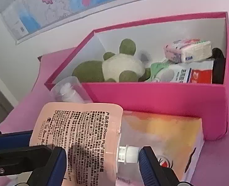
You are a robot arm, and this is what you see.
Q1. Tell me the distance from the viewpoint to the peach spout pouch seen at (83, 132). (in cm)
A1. Approximately 13.3 cm.

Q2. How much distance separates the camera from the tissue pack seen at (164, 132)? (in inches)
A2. It's roughly 7.5 in from the lens.

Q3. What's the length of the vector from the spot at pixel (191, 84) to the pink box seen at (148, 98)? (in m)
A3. 0.056 m

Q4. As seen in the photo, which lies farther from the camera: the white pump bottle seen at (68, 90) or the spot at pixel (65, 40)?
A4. That would be the spot at pixel (65, 40).

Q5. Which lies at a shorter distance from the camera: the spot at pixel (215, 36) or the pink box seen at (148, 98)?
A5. the pink box seen at (148, 98)

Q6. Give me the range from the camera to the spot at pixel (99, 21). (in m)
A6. That's 0.456 m.

